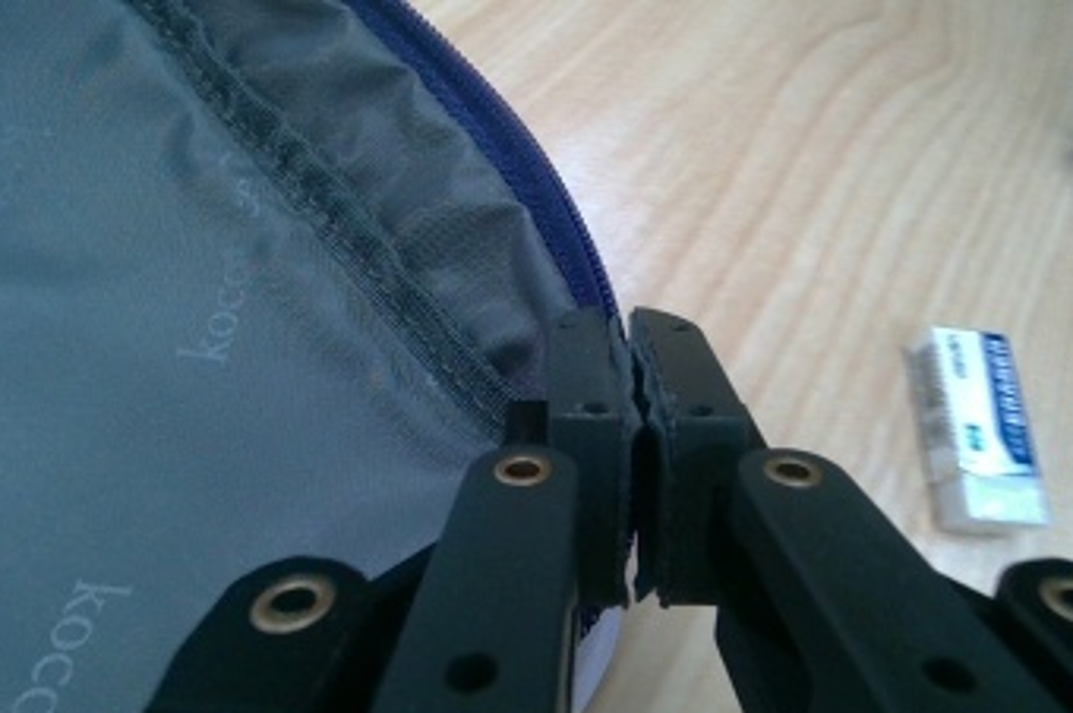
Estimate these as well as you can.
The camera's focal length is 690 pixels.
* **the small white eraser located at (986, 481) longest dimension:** 4 cm.
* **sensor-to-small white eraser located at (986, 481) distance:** 14 cm.
